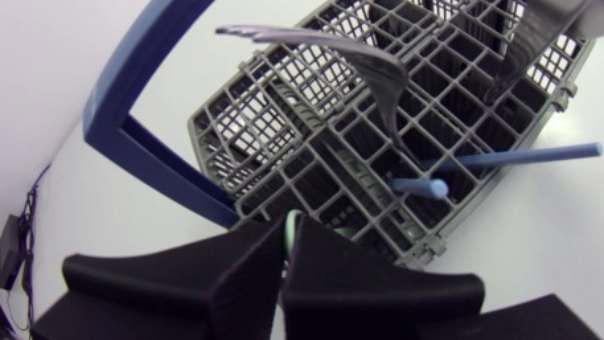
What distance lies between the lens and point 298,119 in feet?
0.49

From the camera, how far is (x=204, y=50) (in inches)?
16.18

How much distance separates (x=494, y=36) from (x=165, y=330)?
177mm

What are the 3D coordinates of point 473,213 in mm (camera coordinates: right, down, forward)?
(133, 36, 204)

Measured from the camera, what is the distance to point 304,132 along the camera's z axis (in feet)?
0.47

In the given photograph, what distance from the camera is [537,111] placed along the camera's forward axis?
109 mm

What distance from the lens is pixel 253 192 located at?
0.14 metres

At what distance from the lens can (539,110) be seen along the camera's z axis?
0.349 feet

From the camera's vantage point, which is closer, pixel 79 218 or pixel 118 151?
pixel 118 151

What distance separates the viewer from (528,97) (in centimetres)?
11.3

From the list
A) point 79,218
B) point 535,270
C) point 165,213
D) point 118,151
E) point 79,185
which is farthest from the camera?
point 79,185

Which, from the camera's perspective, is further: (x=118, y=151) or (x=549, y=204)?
(x=549, y=204)

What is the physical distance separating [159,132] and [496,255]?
41.5 cm

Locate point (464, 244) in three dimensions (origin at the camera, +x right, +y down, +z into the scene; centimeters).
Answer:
(12.3, 5.9, 20.0)

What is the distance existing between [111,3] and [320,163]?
56.4 centimetres

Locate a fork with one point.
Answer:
(353, 50)

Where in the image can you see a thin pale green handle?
[288, 222]

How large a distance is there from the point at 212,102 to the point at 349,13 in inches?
3.99

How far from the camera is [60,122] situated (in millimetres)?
512
